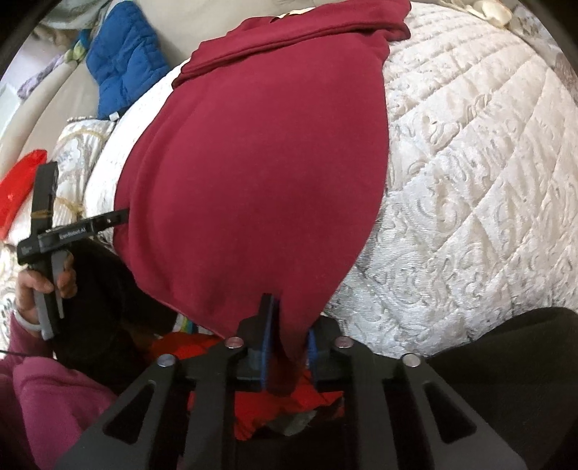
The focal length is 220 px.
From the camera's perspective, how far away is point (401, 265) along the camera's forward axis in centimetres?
9.9

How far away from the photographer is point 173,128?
211mm

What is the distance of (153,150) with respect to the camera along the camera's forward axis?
0.199m

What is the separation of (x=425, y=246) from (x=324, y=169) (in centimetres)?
6.7

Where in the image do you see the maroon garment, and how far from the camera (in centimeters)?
(260, 188), 13.4 centimeters

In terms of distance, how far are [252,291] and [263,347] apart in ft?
0.180

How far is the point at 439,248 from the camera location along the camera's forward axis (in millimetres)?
90

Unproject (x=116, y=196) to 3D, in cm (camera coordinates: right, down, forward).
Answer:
(-25.8, -6.9, 25.1)

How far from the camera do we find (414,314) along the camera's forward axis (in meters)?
0.096

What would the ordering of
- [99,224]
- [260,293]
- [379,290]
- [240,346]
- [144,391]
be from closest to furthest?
[144,391], [240,346], [379,290], [260,293], [99,224]

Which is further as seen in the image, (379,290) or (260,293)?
(260,293)

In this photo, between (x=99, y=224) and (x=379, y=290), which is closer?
(x=379, y=290)

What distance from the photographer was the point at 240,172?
0.470 feet

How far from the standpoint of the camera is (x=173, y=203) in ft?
0.558

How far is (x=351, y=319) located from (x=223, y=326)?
0.087 meters

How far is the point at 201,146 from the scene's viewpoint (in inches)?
6.78

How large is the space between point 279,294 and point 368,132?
106 millimetres

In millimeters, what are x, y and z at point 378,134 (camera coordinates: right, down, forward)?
(50, -60, 107)
